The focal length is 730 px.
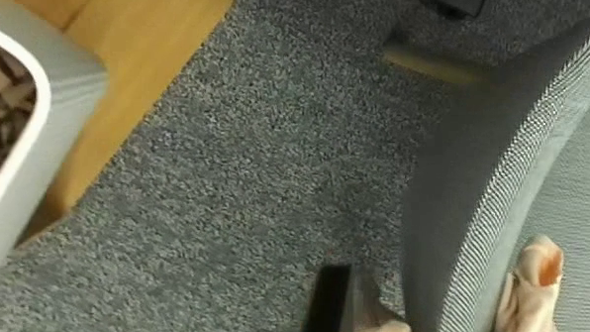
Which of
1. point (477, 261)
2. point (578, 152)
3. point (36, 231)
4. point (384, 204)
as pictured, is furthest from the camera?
point (384, 204)

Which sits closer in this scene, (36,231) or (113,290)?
(36,231)

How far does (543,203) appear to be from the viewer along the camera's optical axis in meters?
0.729

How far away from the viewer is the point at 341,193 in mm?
1207

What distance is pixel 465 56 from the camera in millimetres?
1180

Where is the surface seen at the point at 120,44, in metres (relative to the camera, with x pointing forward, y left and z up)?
(1.137, 0.252, 0.179)

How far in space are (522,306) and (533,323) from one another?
0.018 meters

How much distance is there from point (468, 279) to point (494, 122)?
0.331ft

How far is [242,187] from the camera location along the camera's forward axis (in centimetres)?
120.7

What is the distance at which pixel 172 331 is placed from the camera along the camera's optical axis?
123.7 centimetres

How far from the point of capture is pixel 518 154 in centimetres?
39.2

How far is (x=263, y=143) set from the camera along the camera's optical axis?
3.929 ft

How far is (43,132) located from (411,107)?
885 millimetres

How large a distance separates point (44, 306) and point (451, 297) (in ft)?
3.210

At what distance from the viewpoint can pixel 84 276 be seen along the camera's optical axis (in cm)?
122.5

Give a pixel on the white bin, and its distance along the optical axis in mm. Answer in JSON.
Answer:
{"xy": [65, 102], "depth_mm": 386}

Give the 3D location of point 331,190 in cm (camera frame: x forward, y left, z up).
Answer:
(120.7, -6.1, -4.1)

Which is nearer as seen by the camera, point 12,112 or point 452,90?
point 12,112
